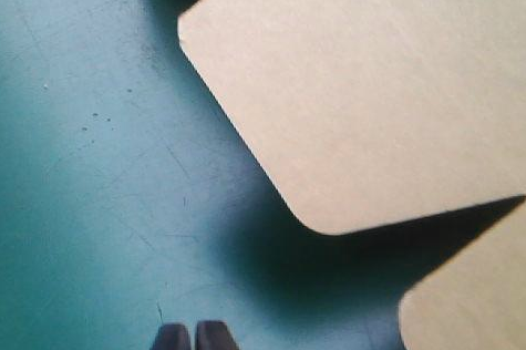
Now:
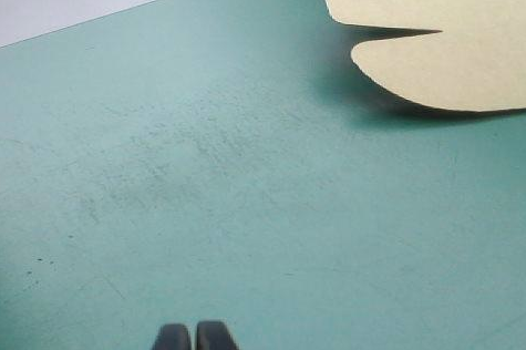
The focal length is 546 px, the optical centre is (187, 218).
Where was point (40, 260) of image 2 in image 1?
[96, 116]
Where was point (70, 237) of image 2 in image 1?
[129, 91]
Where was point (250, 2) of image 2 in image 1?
out of view
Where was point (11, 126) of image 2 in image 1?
out of view
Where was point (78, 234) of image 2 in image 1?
[137, 88]
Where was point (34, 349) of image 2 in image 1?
[91, 217]
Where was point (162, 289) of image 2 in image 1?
[228, 168]
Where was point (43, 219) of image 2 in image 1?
[99, 65]
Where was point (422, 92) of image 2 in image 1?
out of view
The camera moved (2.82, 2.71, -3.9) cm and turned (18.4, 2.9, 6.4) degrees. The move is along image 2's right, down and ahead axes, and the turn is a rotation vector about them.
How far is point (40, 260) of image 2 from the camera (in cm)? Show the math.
Match in image 1: (96, 116)
Lens distortion: small
Without the rotation = (96, 116) rotated by (-18.4, -2.9, -6.4) degrees = (67, 305)
Disparity in y = 305 - 260 = 45 px
Pixels from centre = 305 - 218 = 87 px
Depth = (focal length * move down - pixels from centre * move ahead) / disparity = (546 * 2.71 - 87 * (-3.9)) / 45 = (1479.66 - (-339.3)) / 45 = 1818.96 / 45 = 40.4 cm
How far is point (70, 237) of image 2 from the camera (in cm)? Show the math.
Match in image 1: (129, 91)
Lens distortion: small
Without the rotation = (129, 91) rotated by (-18.4, -2.9, -6.4) degrees = (98, 277)
Disparity in y = 277 - 237 = 40 px
Pixels from centre = 277 - 218 = 59 px
Depth = (focal length * move down - pixels from centre * move ahead) / disparity = (546 * 2.71 - 59 * (-3.9)) / 40 = (1479.66 - (-230.1)) / 40 = 1709.76 / 40 = 42.7 cm
